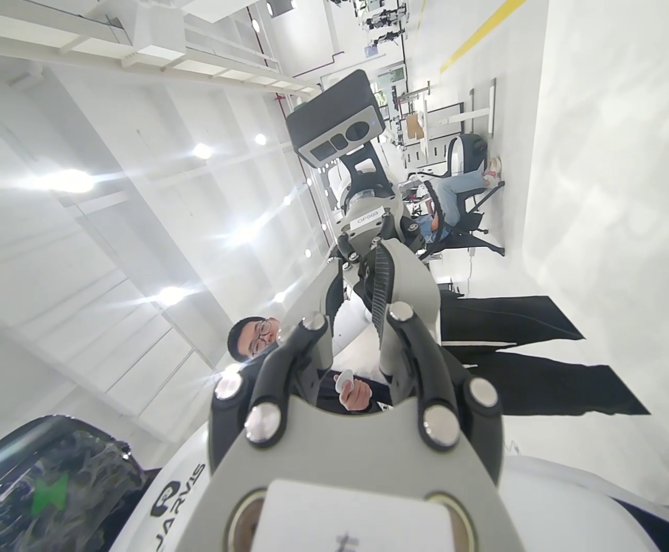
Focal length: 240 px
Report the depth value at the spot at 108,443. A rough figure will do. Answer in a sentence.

Measured from the camera, the spot at 108,443 is 40 cm away.

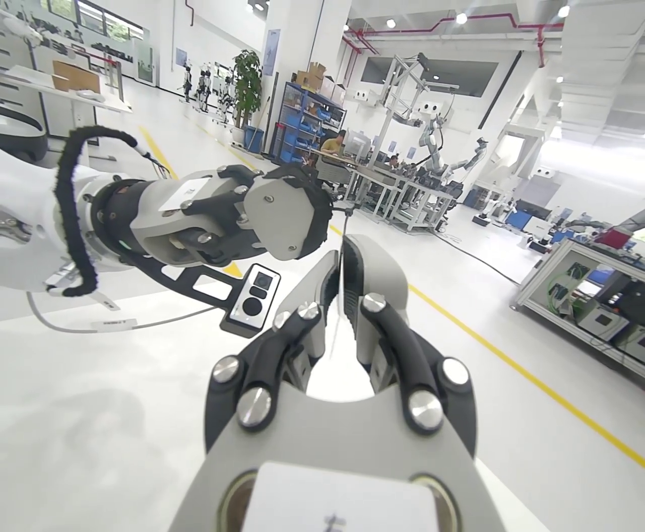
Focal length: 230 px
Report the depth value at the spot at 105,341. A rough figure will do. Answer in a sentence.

Measured from the camera, the spot at 105,341 is 31 cm away.

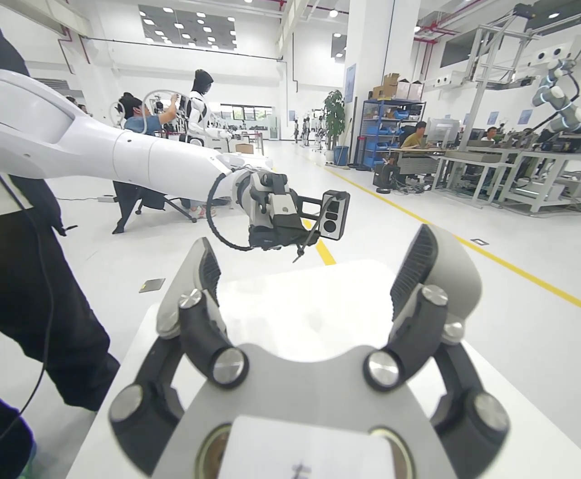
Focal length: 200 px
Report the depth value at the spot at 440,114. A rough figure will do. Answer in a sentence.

Measured from the camera, the spot at 440,114 is 501 cm away.

